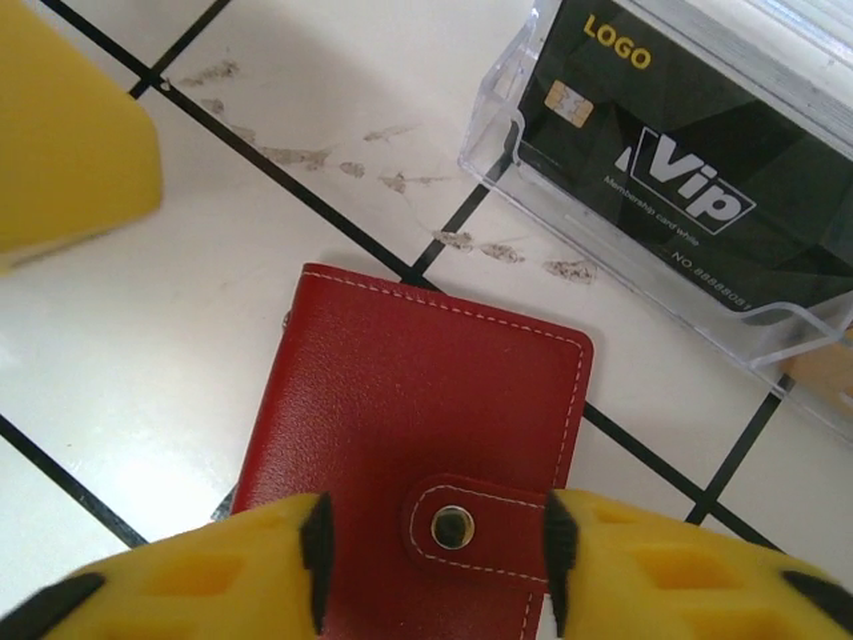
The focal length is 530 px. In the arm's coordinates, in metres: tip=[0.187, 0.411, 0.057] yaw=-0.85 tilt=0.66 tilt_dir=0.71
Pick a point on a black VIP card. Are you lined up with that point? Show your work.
Black VIP card: pixel (667, 147)
Where the gripper would land if lowered straight down: (436, 501)
Gap right in the image ≈ 0.054 m
Gap up in the image ≈ 0.076 m
Image right, in the arm's axes = (cos(yaw), sin(yaw)) = (cos(-0.85), sin(-0.85)) = (0.660, -0.751)
Image up, in the arm's axes = (-sin(yaw), cos(yaw)) = (0.751, 0.660)
Move = gap right × image right + gap up × image up = 0.054 × (0.660, -0.751) + 0.076 × (0.751, 0.660) = (0.093, 0.010) m
Goal = tip + move = (0.187, 0.411) + (0.093, 0.010) = (0.280, 0.421) m
Distance to move = √(0.093² + 0.010²) = 0.094 m
Lined up (within 0.02 m)? 0.094 ≥ 0.02, so no
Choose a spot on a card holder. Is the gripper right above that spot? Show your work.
Card holder: pixel (413, 400)
Where the gripper would land if lowered straight down: (436, 501)
Gap right in the image ≈ -0.005 m
Gap up in the image ≈ 0.023 m
Image right, in the arm's axes = (cos(yaw), sin(yaw)) = (cos(-0.85), sin(-0.85)) = (0.660, -0.751)
Image up, in the arm's axes = (-sin(yaw), cos(yaw)) = (0.751, 0.660)
Move = gap right × image right + gap up × image up = -0.005 × (0.660, -0.751) + 0.023 × (0.751, 0.660) = (0.014, 0.019) m
Goal = tip + move = (0.187, 0.411) + (0.014, 0.019) = (0.201, 0.430) m
Distance to move = √(0.014² + 0.019²) = 0.024 m
Lined up (within 0.02 m)? 0.024 ≥ 0.02, so no
